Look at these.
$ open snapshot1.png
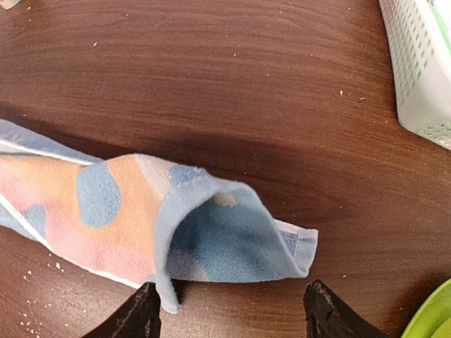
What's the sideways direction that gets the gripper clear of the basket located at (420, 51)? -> left
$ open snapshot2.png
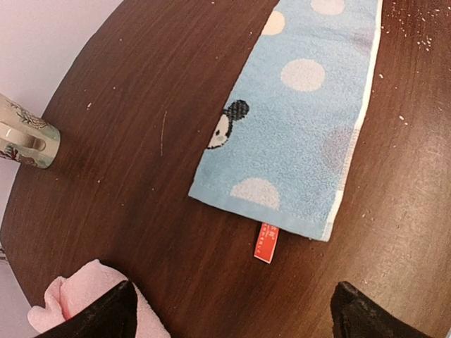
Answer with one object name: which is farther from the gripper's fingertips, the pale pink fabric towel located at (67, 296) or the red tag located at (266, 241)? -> the pale pink fabric towel
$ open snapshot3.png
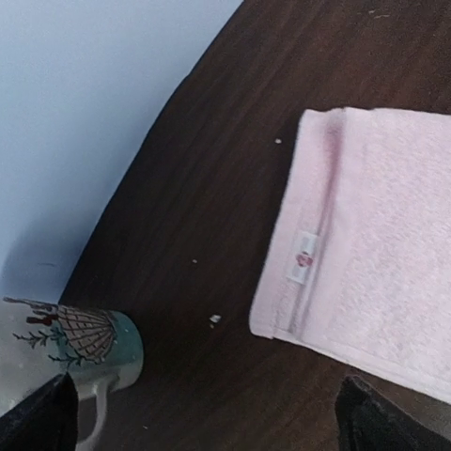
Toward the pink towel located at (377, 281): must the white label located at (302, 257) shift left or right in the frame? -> right
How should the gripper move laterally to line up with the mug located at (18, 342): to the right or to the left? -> left
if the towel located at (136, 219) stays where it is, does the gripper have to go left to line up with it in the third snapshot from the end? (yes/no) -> yes
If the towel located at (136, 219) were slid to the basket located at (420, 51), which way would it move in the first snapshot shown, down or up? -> up
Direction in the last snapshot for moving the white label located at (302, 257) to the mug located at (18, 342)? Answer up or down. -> down
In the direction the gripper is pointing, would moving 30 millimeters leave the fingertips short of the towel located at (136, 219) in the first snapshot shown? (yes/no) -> yes
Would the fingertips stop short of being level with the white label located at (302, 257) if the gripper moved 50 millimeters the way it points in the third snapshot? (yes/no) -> yes
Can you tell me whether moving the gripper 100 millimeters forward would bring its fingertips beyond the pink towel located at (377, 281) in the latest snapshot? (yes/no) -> yes
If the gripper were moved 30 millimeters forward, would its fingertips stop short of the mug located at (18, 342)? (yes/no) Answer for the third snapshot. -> yes
